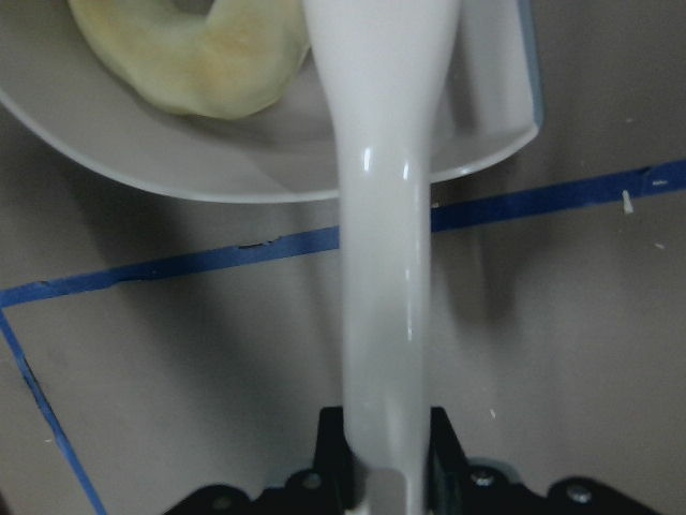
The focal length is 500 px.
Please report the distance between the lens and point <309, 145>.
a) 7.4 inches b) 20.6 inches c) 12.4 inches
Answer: a) 7.4 inches
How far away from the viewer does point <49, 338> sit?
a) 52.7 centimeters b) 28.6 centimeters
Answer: b) 28.6 centimeters
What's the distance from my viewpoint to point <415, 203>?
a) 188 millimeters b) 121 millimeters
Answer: b) 121 millimeters
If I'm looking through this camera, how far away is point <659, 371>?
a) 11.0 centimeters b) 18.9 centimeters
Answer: b) 18.9 centimeters
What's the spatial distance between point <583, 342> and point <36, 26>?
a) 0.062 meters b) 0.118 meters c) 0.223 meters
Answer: c) 0.223 meters
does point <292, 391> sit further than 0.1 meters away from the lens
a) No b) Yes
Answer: b) Yes
